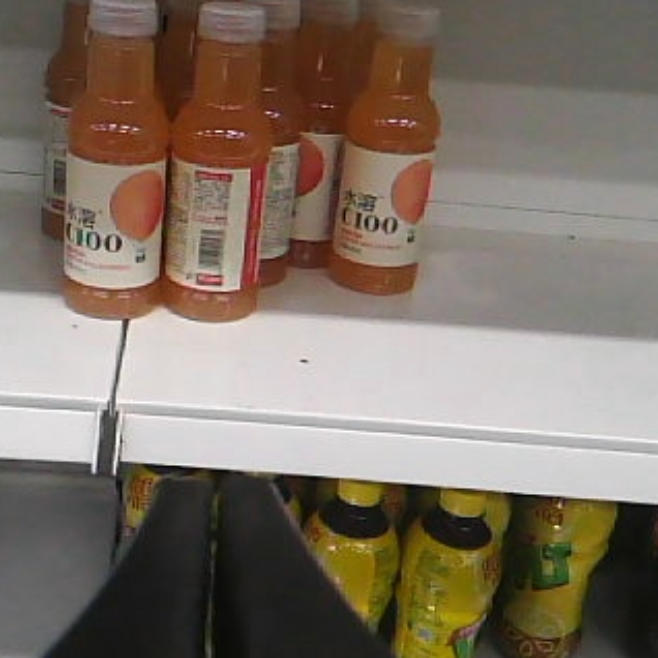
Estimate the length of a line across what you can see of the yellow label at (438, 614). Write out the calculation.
True size ≈ 5.4 cm
Edge pixels: (397, 605), (478, 624)
Size in pixels = √((478 − 397)² + (624 − 605)²) = 83 px
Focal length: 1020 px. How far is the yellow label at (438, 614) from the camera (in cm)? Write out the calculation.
Distance from the camera = focal length × true size ÷ size in pixels = 1020 × 5.4 ÷ 83 = 66.4 cm
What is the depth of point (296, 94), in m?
0.68
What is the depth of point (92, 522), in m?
0.94
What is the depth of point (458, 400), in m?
0.60
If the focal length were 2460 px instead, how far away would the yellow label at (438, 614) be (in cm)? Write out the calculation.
Distance from the camera = focal length × true size ÷ size in pixels = 2460 × 5.4 ÷ 83 = 160.0 cm
